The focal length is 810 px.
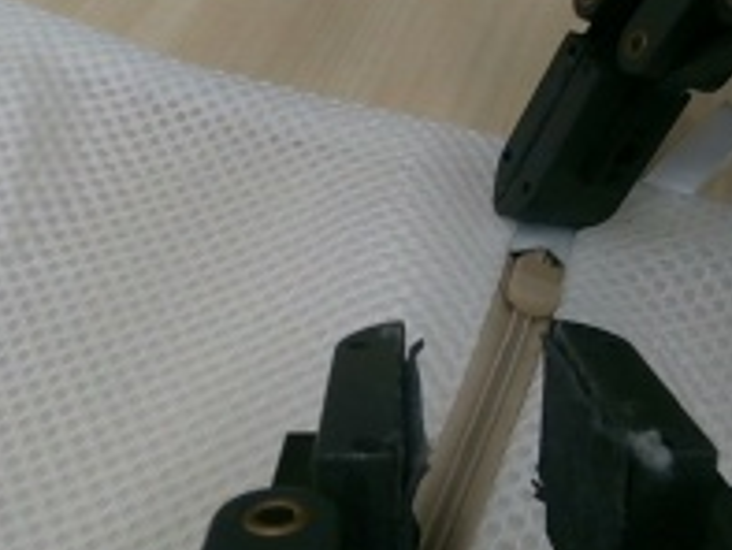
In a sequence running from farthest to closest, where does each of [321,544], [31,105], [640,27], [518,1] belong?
[518,1], [31,105], [640,27], [321,544]

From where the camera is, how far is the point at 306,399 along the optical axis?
6.25 inches

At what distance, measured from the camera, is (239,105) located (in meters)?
0.202

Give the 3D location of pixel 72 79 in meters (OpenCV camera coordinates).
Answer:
(-0.071, -0.047, 0.204)

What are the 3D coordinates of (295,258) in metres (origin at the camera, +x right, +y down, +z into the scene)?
(-0.015, -0.003, 0.178)

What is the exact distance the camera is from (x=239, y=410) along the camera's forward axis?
0.520 ft

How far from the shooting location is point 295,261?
0.583ft

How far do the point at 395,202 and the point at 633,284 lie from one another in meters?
0.055

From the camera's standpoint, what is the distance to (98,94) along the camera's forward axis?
20.2cm

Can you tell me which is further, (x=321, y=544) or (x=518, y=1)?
(x=518, y=1)

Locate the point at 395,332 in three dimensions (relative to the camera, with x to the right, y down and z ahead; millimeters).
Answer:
(4, 7, 99)

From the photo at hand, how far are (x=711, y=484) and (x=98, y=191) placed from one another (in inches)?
6.12

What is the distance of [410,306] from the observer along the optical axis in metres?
0.168

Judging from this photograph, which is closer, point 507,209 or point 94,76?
point 507,209

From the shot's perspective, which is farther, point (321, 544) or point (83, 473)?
point (83, 473)

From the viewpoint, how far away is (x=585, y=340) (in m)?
0.093

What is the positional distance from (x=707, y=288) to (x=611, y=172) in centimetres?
3.1

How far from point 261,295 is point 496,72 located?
3.71 inches

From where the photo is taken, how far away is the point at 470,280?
0.561ft

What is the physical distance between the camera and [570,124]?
15.6 centimetres

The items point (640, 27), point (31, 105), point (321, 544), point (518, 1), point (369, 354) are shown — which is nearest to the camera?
point (321, 544)

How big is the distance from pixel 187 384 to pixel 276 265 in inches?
1.29

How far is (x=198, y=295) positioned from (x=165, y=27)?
88 mm
